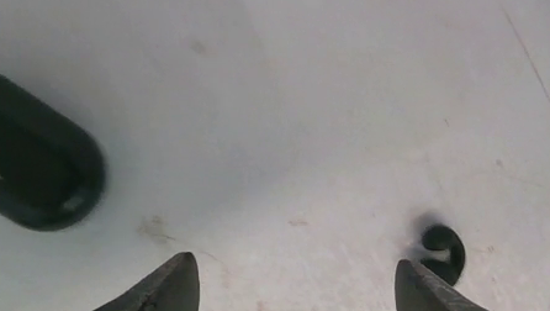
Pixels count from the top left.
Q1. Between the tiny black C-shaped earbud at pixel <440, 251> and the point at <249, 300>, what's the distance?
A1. 8.2 centimeters

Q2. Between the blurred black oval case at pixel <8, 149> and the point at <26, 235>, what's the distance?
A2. 3.6 centimeters

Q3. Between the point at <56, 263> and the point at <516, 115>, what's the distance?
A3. 19.4 centimeters

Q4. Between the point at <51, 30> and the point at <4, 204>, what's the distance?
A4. 6.6 centimeters

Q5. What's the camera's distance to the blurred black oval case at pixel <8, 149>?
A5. 17.9 centimeters

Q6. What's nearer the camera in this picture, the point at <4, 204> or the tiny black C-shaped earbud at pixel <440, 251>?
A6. the point at <4, 204>

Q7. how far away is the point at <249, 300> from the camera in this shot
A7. 20.8 centimeters

